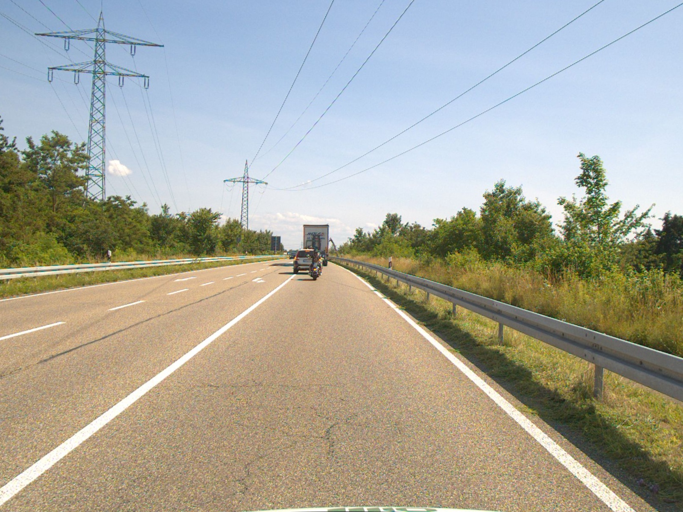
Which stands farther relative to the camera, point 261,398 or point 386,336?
point 386,336

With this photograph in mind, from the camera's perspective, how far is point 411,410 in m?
6.51

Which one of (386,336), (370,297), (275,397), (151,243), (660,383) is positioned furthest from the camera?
(151,243)

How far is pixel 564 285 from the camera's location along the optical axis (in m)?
18.5

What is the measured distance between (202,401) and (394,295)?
52.1ft

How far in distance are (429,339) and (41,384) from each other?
248 inches

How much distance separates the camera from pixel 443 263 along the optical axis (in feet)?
135

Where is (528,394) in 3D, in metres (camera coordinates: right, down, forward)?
(1.97, 1.39, 7.25)

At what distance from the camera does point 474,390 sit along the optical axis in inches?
294

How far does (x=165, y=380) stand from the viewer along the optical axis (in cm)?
785

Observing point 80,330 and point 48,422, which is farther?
point 80,330

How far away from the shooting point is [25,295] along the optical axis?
20830 mm

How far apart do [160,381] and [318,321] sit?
6.71 m

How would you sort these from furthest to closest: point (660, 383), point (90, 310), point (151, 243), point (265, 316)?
1. point (151, 243)
2. point (90, 310)
3. point (265, 316)
4. point (660, 383)

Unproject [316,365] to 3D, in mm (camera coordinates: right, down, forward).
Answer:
(-320, 1367, 9033)

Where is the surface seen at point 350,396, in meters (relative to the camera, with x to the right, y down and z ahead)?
(0.09, 1.37, 7.09)

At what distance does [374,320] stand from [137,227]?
47516 mm

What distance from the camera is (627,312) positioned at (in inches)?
602

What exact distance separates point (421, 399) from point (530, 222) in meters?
34.3

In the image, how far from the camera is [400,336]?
11986mm

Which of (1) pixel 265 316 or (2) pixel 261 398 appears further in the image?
(1) pixel 265 316

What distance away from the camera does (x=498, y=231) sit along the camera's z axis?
4060 centimetres

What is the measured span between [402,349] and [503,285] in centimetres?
1437
